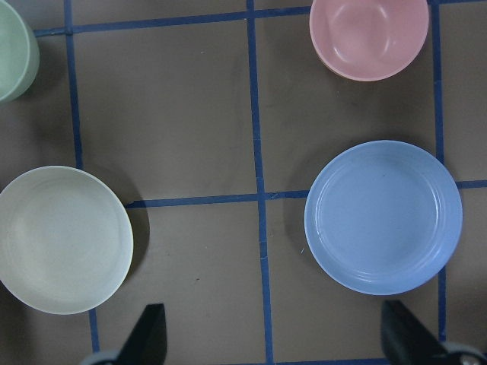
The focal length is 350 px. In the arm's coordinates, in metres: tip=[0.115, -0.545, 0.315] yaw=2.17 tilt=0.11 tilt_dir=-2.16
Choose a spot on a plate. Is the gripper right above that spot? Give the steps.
Plate: pixel (383, 211)
Spot straight below the gripper: (264, 221)
Gap right in the image ≈ 0.159 m
Gap up in the image ≈ 0.011 m
Image right, in the arm's axes = (cos(yaw), sin(yaw)) = (cos(2.17), sin(2.17)) = (-0.564, 0.826)
Image up, in the arm's axes = (-sin(yaw), cos(yaw)) = (-0.826, -0.564)
Move = gap right · image right + gap up · image up = 0.159 · (-0.564, 0.826) + 0.011 · (-0.826, -0.564) = (-0.099, 0.125) m
Goal = tip + move = (0.115, -0.545) + (-0.099, 0.125) = (0.016, -0.420) m
Length of the move = √((-0.099)² + 0.125²) = 0.159 m
Lined up (within 0.02 m)? 0.159 ≥ 0.02, so no
